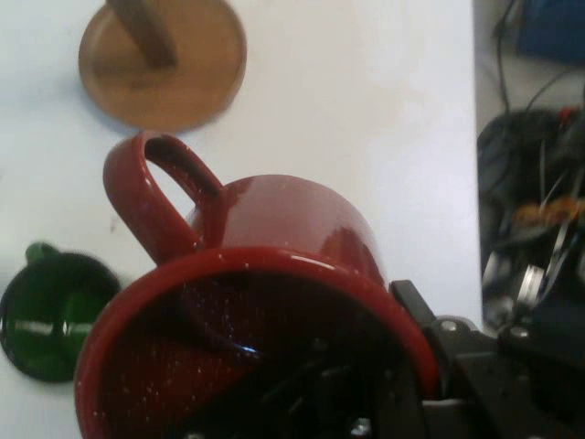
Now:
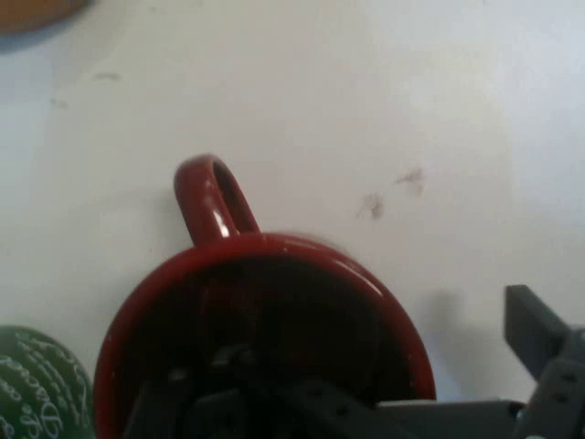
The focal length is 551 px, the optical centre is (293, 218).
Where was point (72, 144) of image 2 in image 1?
[174, 187]
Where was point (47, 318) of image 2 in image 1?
[137, 274]
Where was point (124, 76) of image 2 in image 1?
[209, 158]
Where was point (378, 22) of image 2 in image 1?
[339, 154]
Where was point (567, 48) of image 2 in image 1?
[430, 182]
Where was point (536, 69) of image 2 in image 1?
[413, 189]
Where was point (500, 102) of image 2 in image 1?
[394, 202]
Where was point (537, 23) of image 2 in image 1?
[417, 168]
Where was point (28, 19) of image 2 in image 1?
[169, 124]
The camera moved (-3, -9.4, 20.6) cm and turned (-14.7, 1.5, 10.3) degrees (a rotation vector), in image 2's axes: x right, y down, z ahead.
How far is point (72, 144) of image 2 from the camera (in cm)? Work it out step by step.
Match in image 1: (174, 187)
Lens distortion: small
With the camera's turn undone = (174, 187) rotated by (14.7, -1.5, -10.3) degrees = (136, 65)
Disparity in y = 65 - 144 = -79 px
Pixels from centre = 65 - 218 = -153 px
Depth = (focal length × move down - pixels from centre × move ahead) / disparity = (551 × (-9.4) - (-153) × 20.6) / (-79) = (-5179.4 - (-3151.8)) / (-79) = -2027.6 / (-79) = 25.7 cm
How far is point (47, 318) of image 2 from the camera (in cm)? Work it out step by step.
Match in image 1: (137, 274)
Lens distortion: small
With the camera's turn undone = (137, 274) rotated by (14.7, -1.5, -10.3) degrees = (121, 161)
Disparity in y = 161 - 318 = -157 px
Pixels from centre = 161 - 218 = -57 px
Depth = (focal length × move down - pixels from centre × move ahead) / disparity = (551 × (-9.4) - (-57) × 20.6) / (-157) = (-5179.4 - (-1174.2)) / (-157) = -4005.2 / (-157) = 25.5 cm
